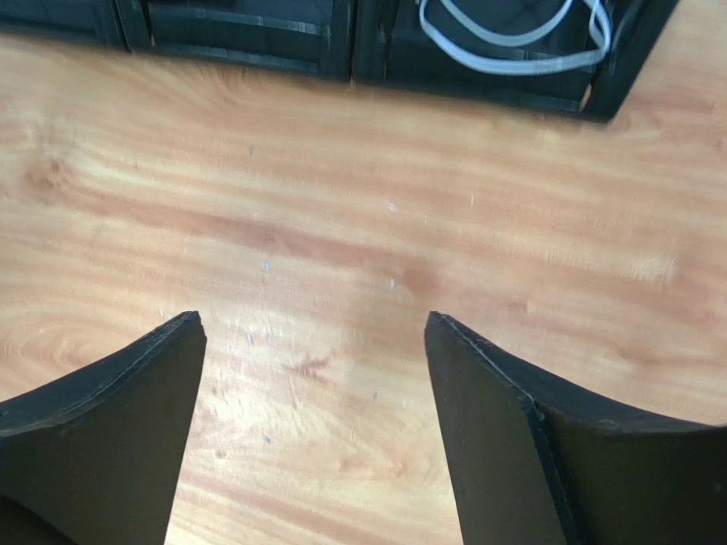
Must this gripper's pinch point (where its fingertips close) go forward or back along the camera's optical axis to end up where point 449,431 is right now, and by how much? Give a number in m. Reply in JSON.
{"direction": "back", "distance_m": 0.021}

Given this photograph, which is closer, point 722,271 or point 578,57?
point 578,57

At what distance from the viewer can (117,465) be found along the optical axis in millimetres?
83

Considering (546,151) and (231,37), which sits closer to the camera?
(231,37)

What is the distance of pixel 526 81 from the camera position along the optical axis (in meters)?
0.221

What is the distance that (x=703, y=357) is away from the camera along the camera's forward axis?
0.248 m

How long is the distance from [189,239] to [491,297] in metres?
0.167

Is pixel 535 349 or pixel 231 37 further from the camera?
pixel 535 349

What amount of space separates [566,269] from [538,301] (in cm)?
2.1

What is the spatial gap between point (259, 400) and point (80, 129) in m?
0.194

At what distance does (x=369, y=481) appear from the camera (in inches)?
10.02

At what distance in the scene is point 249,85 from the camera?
272 mm

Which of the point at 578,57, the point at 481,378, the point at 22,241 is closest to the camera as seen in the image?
the point at 481,378

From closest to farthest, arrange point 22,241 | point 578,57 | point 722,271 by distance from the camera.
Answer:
point 578,57, point 722,271, point 22,241

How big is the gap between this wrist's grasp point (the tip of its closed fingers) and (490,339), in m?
0.134

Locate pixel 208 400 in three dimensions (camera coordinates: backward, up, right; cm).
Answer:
(-26.3, -7.1, -8.6)

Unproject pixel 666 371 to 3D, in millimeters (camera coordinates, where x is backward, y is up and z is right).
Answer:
(-249, -48, 145)

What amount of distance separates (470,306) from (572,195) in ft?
0.248

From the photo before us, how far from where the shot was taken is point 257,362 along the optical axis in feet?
0.860

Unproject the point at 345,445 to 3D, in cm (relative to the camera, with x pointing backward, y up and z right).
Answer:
(-25.6, -9.1, -1.0)

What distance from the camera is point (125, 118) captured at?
27.6 centimetres

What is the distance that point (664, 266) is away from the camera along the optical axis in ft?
0.827

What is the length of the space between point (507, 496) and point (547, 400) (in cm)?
2.0

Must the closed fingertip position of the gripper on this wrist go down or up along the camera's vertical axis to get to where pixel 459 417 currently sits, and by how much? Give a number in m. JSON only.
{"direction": "down", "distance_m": 0.018}

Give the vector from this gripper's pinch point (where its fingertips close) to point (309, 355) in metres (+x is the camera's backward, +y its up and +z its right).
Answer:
(-0.112, -0.028, -0.014)

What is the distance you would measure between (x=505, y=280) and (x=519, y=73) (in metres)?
0.099

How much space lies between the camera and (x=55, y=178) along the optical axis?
0.277 meters
